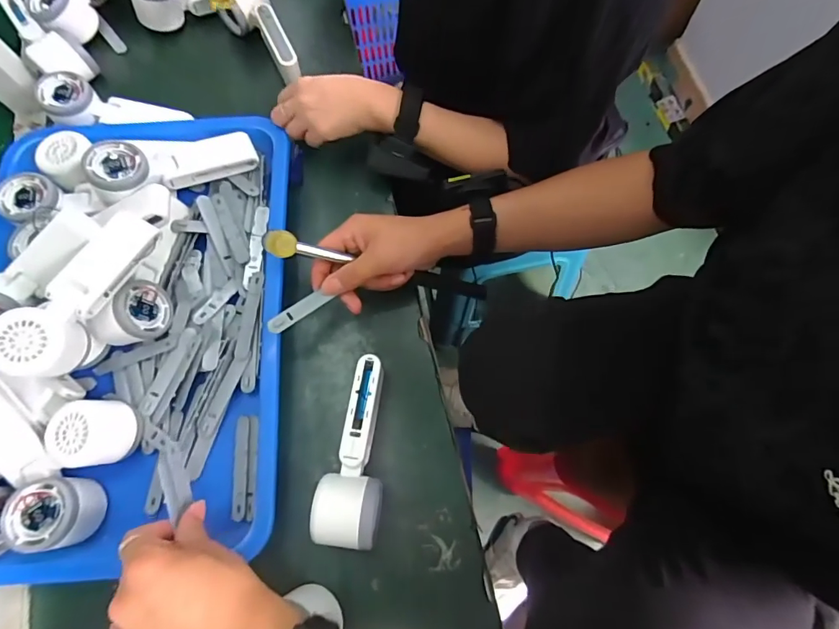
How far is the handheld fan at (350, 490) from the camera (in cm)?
42.4
